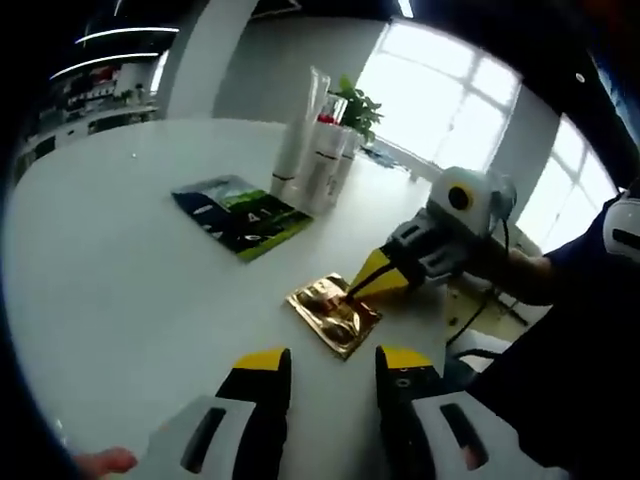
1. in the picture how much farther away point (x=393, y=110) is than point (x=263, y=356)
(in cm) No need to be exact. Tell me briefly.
Looks like 180 centimetres.
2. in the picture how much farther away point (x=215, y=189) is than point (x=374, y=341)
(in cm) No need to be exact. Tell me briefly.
Looks like 9 centimetres.
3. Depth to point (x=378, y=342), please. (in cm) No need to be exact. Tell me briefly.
Close to 15 centimetres.
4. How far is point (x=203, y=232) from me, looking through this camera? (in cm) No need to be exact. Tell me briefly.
Maybe 17 centimetres.
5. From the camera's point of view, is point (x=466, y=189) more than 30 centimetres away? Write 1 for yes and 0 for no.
0
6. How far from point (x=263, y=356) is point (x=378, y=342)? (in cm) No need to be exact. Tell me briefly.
That's roughly 10 centimetres.
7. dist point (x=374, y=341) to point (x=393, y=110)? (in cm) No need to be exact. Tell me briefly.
My estimate is 248 centimetres.
